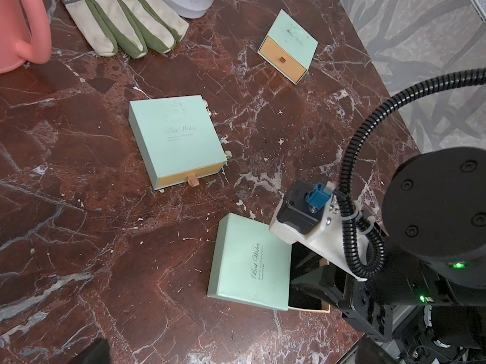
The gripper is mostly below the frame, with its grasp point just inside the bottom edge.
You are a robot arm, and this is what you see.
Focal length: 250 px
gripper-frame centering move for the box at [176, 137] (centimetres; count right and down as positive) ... (-6.6, -3.0)
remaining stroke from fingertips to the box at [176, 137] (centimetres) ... 23.7
